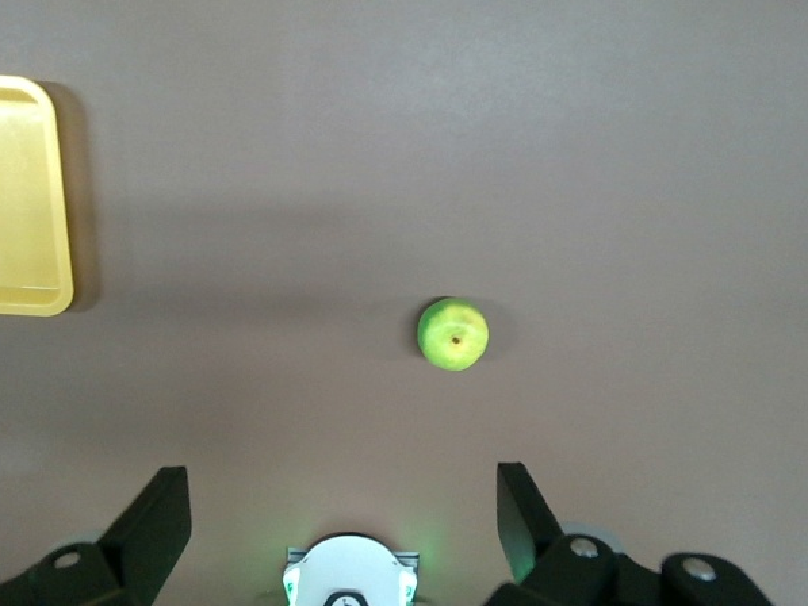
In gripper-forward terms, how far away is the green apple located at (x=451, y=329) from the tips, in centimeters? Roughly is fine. roughly 41 cm
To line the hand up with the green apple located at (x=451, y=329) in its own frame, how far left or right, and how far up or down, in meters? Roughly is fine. 0.10 m right, 0.04 m down
